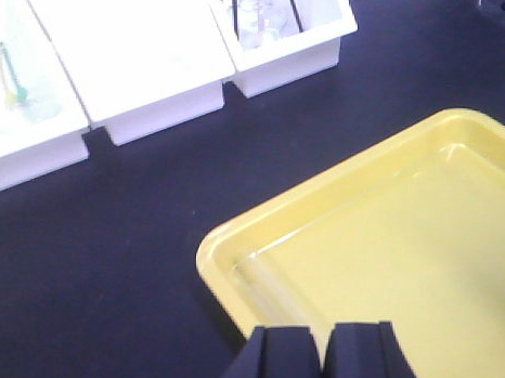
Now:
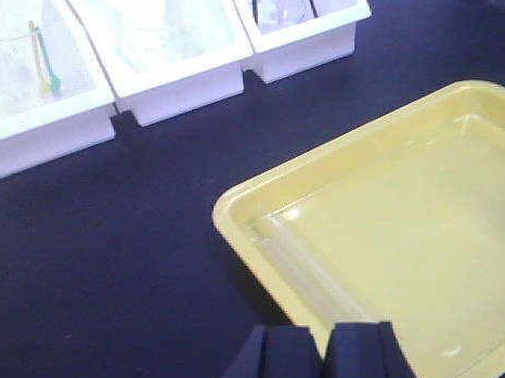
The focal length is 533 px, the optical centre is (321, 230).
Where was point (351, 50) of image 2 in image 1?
[335, 62]
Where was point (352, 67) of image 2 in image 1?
[336, 81]
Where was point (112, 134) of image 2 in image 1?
[85, 155]
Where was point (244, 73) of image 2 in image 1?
[224, 86]
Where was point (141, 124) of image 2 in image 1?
[116, 143]
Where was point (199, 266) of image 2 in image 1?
[182, 312]
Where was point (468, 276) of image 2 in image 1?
[454, 328]
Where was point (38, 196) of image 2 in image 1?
[9, 226]
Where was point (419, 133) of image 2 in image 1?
[406, 164]
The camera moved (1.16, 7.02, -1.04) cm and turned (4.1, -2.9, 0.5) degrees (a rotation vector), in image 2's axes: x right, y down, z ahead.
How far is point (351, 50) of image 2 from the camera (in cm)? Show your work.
Match in image 1: (335, 62)
Lens distortion: small
Corrected for the turn = (335, 62) rotated by (-4.1, 2.9, -0.5) degrees = (360, 102)
Disparity in y = 102 - 50 = 52 px
Pixels from centre = 102 - 230 = -128 px
Depth = (focal length × move down - pixels from centre × move ahead) / disparity = (533 × 7.02 - (-128) × (-1.04)) / 52 = (3741.66 - 133.12) / 52 = 3608.54 / 52 = 69.4 cm
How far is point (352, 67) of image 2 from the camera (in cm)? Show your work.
Match in image 1: (336, 81)
Lens distortion: small
Corrected for the turn = (336, 81) rotated by (-4.1, 2.9, -0.5) degrees = (361, 121)
Disparity in y = 121 - 67 = 54 px
Pixels from centre = 121 - 230 = -109 px
Depth = (focal length × move down - pixels from centre × move ahead) / disparity = (533 × 7.02 - (-109) × (-1.04)) / 54 = (3741.66 - 113.36) / 54 = 3628.3 / 54 = 67.2 cm
